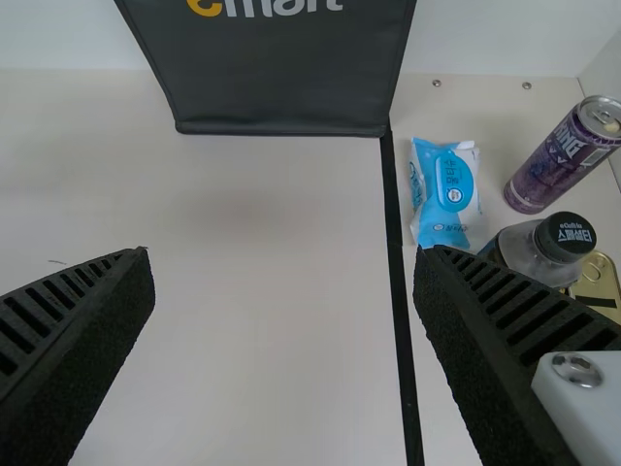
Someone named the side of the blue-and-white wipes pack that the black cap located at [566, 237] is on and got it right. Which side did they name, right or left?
Right

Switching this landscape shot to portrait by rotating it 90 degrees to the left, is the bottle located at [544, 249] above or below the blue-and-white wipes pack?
Above

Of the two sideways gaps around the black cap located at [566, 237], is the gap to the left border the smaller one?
No

